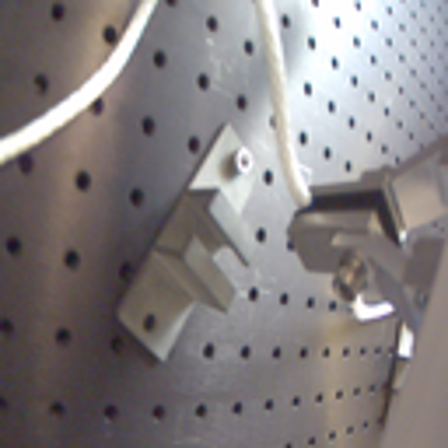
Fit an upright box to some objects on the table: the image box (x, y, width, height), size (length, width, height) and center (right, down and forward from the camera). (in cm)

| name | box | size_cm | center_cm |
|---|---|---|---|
| gray metal bracket | [119, 126, 137, 234] | [8.9, 3.1, 2.9] | [-0.7, 0.6, 16.6] |

